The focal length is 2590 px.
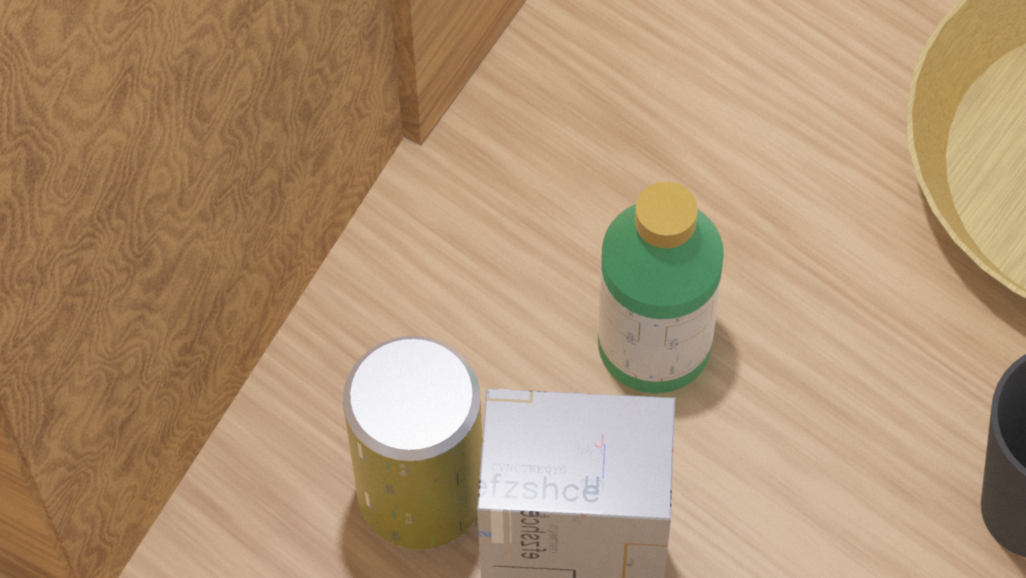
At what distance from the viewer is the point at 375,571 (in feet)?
4.347

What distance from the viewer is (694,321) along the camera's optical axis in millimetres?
1306

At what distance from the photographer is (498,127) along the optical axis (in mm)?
1447

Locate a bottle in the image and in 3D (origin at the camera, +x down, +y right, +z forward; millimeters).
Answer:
(659, 290), at (1, 72, 1276)

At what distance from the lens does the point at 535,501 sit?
1.163 m

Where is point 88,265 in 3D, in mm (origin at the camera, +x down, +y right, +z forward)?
(-10, -182, 1110)

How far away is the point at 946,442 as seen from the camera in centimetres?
135.5

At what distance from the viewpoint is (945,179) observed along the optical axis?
1420 millimetres

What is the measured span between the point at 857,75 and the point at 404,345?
35.8cm

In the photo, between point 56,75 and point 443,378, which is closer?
point 56,75

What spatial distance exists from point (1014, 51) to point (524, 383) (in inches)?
13.59

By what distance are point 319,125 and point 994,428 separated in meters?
0.367

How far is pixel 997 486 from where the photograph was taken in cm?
127.3

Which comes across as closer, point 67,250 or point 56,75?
point 56,75

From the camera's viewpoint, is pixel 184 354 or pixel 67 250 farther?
pixel 184 354

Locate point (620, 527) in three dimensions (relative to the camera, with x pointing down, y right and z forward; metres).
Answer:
(0.108, 0.049, 1.170)

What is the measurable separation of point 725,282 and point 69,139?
47.1cm

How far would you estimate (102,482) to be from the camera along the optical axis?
124.2 cm
